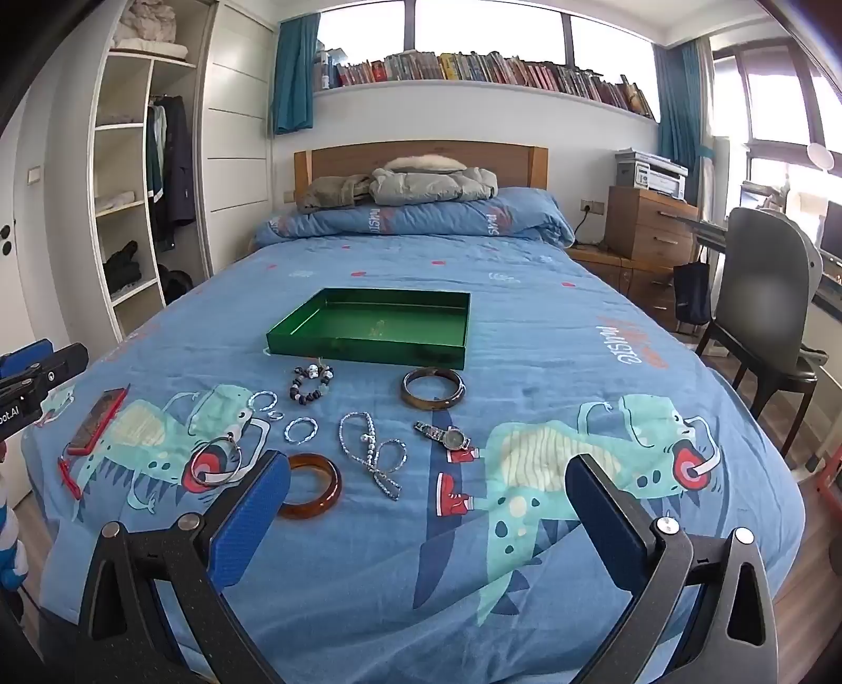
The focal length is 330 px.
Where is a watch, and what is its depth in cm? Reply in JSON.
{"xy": [454, 440], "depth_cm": 31.8}
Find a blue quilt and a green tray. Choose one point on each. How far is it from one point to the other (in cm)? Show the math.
Blue quilt: at (478, 578), depth ~ 20.3 cm
Green tray: at (378, 326), depth ~ 54.0 cm
Offset in the image plane ~ 25.2 cm
Depth offset = 54.0 - 20.3 = 33.7 cm
Straight-line distance = sqrt(offset in the image plane**2 + depth offset**2) = sqrt(25.2**2 + 33.7**2) = 42.1 cm
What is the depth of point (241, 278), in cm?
89.3
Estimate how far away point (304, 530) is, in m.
0.23
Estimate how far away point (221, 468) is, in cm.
28.4
